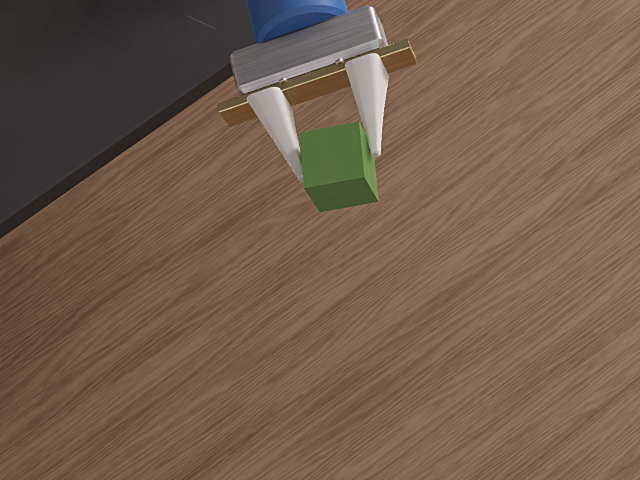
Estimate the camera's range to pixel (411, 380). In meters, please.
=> around 2.07 m
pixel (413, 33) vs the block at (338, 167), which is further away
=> pixel (413, 33)
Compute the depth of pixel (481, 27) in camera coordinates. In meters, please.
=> around 2.20 m
